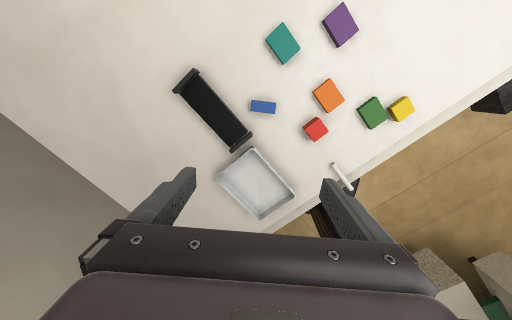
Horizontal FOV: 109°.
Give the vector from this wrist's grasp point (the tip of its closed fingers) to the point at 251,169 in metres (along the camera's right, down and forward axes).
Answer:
(-0.017, 0.011, 0.432)

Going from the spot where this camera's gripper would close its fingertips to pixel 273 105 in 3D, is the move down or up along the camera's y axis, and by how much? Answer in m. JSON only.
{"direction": "up", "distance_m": 0.171}

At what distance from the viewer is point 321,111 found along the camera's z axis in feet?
1.738

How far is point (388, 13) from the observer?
0.445 m

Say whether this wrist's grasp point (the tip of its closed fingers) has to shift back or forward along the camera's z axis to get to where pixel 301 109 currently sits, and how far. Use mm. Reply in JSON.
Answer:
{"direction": "forward", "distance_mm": 366}

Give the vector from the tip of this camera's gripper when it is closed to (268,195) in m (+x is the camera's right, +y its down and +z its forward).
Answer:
(0.040, 0.102, 0.467)

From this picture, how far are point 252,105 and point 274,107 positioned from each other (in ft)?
0.202

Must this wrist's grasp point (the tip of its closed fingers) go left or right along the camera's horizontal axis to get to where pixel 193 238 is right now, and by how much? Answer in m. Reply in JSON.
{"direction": "left", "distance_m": 0.026}

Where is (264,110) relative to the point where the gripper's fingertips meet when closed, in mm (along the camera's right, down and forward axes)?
(21, -159, 351)

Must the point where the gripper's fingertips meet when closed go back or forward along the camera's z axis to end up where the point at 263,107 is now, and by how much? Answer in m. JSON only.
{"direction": "forward", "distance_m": 0.348}

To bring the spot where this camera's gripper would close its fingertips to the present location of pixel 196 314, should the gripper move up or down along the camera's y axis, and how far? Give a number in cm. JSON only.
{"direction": "down", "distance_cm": 1.8}

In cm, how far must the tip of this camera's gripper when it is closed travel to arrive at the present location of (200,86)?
42.0

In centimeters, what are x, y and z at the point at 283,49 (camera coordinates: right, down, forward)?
(6.9, -27.7, 45.9)

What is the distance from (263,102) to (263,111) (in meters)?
0.024

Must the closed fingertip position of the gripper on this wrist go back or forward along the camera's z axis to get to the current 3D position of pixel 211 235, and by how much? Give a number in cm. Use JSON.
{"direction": "back", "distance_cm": 9.2}

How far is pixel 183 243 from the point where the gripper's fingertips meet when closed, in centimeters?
10.1

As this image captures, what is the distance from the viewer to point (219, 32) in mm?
463

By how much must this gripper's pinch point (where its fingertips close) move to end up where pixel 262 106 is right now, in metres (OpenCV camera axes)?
(0.016, -0.169, 0.347)

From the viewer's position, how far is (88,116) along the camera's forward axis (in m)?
0.543
